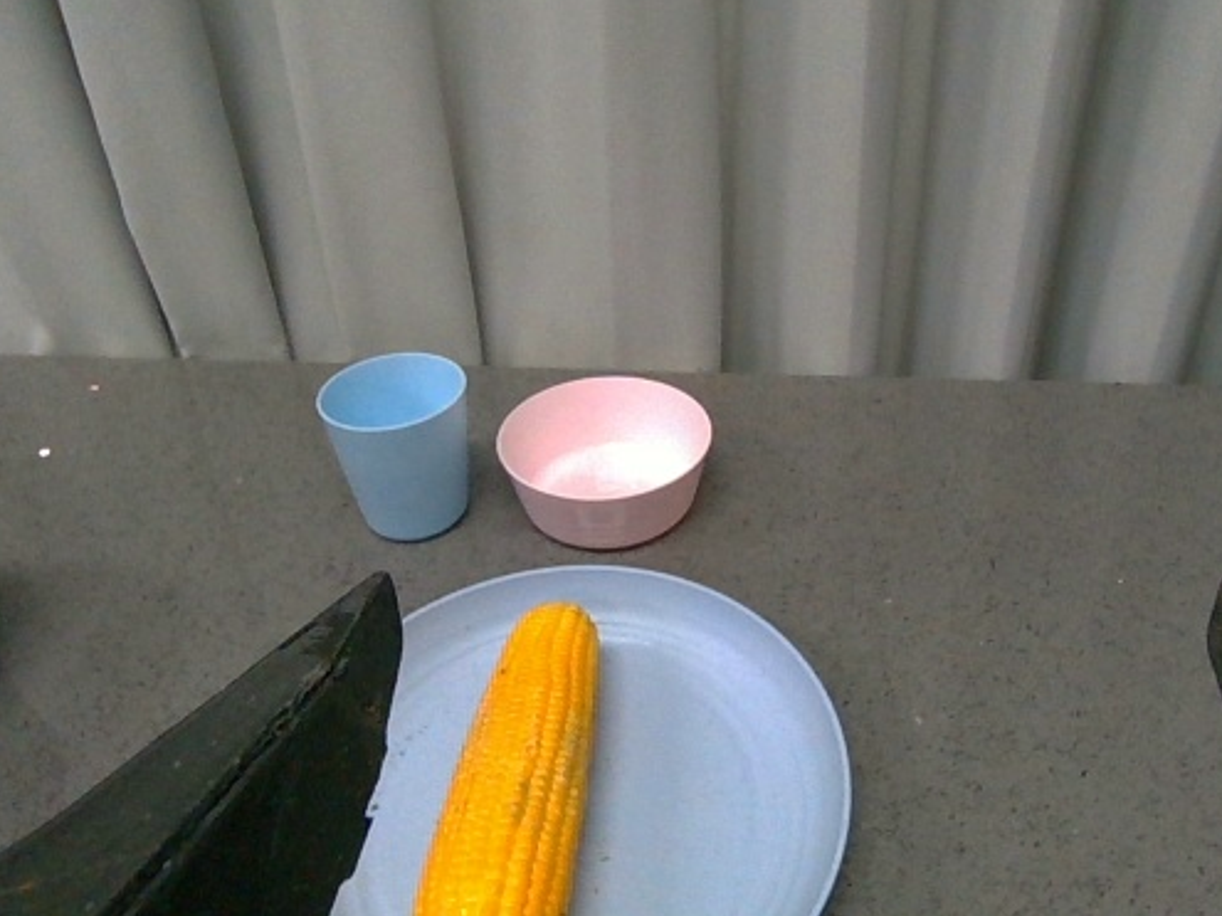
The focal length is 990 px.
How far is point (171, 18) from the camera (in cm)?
58.4
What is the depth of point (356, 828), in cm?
8.9
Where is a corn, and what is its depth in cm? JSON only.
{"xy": [514, 786], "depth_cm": 34.7}
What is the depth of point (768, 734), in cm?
41.5
